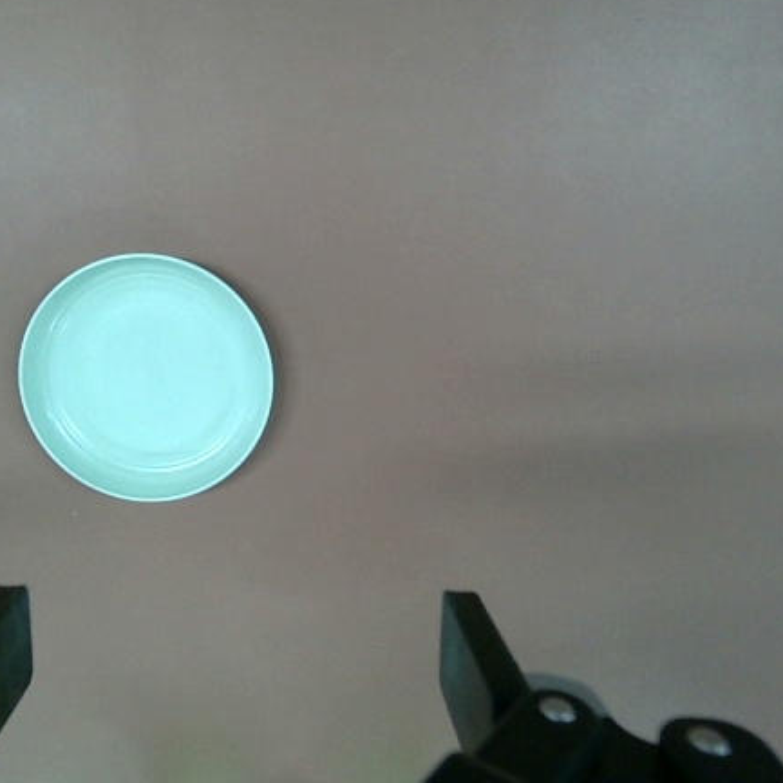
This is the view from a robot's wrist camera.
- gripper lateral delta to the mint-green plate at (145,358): Left 10cm
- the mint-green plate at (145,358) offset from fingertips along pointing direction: 40cm
